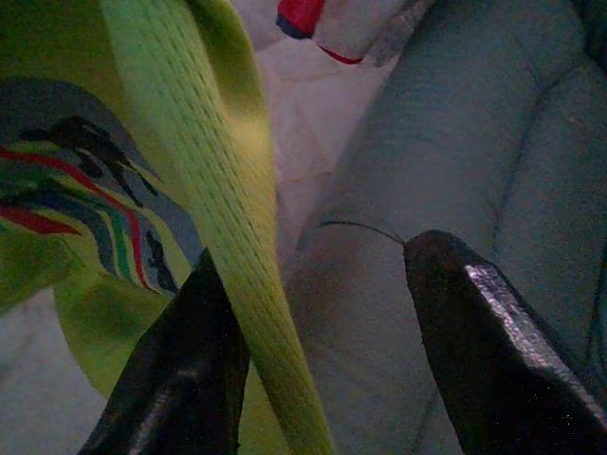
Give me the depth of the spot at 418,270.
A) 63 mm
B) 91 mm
B) 91 mm
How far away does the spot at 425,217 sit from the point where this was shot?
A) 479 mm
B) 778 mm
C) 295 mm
A) 479 mm
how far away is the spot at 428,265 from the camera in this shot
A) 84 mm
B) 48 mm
A) 84 mm
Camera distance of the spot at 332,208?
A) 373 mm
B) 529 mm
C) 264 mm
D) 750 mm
B) 529 mm
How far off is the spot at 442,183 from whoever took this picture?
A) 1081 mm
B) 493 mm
B) 493 mm
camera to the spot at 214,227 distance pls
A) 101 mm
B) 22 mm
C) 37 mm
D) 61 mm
D) 61 mm
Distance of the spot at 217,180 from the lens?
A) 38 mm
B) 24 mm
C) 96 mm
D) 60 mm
D) 60 mm
